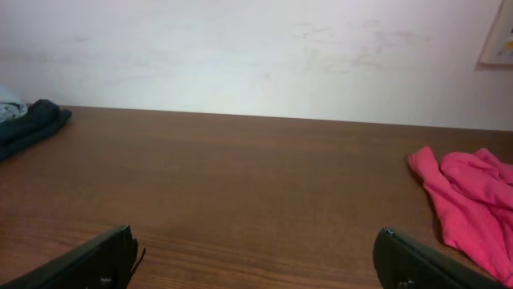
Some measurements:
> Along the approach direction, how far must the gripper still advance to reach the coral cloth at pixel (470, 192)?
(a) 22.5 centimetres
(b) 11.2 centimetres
(a) 22.5 centimetres
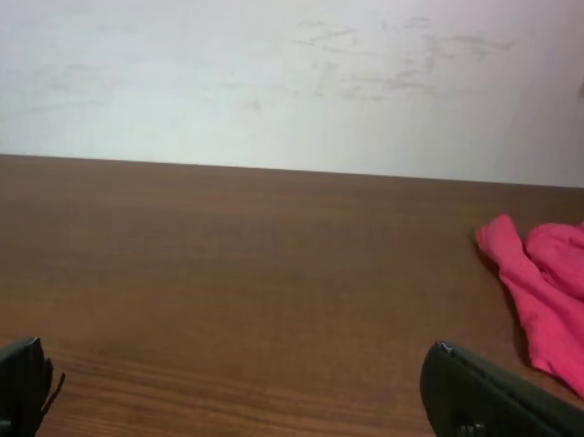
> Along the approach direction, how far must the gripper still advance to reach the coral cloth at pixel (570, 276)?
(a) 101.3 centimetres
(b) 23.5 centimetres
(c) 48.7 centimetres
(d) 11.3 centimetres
(b) 23.5 centimetres
